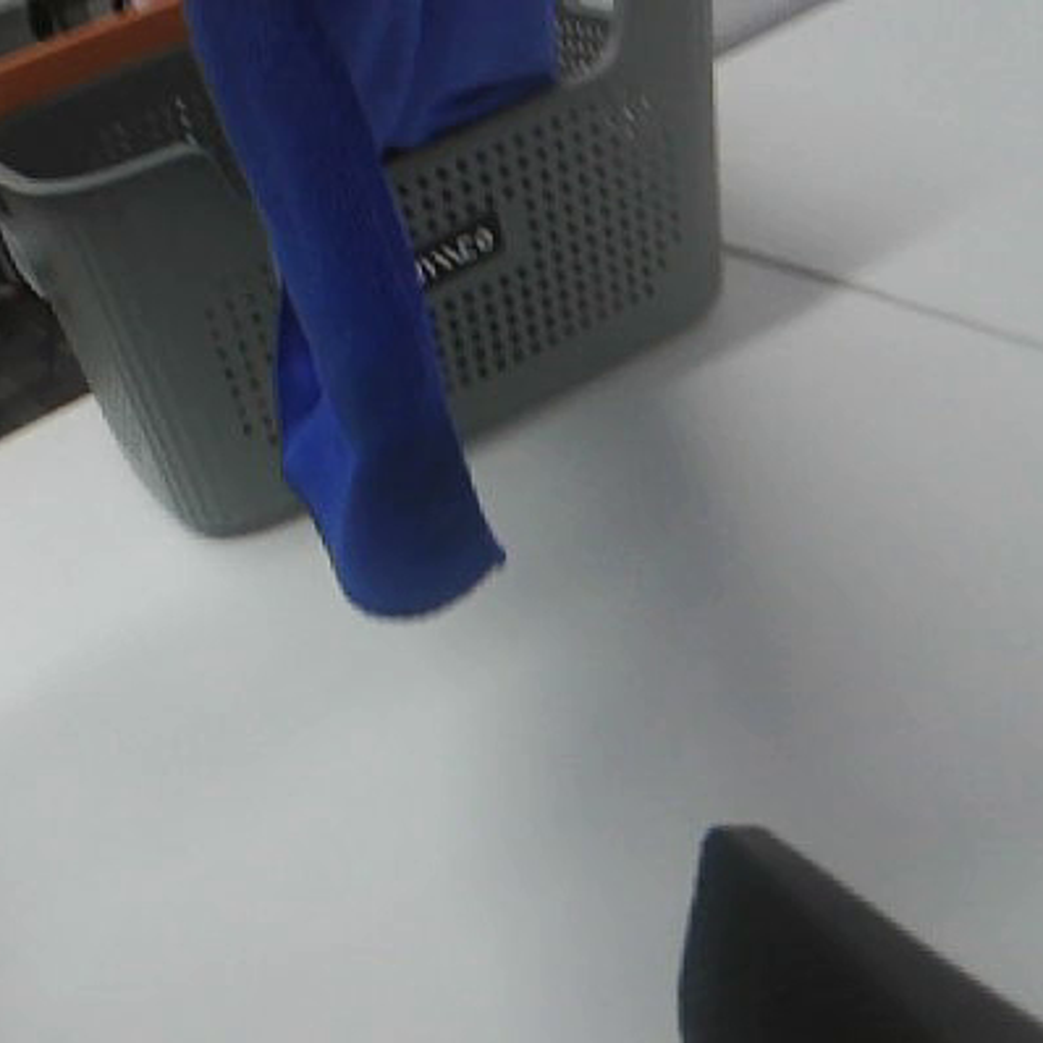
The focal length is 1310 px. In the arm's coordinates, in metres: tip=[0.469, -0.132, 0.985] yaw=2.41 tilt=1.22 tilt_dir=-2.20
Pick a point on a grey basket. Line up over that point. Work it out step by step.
Grey basket: pixel (541, 263)
Where the gripper would land: below the image
Error right in the image ≈ 0.050 m
Error up in the image ≈ 0.409 m
Image right, in the arm's axes = (cos(yaw), sin(yaw)) = (cos(2.41), sin(2.41)) = (-0.744, 0.668)
Image up, in the arm's axes = (-sin(yaw), cos(yaw)) = (-0.668, -0.744)
Move = error right · image right + error up · image up = 0.050 · (-0.744, 0.668) + 0.409 · (-0.668, -0.744) = (-0.310, -0.271) m
Goal = tip + move = (0.469, -0.132) + (-0.310, -0.271) = (0.159, -0.403) m
Length of the move = √((-0.310)² + (-0.271)²) = 0.412 m
Lined up to begin with (within 0.02 m)? 0.412 ≥ 0.02, so no
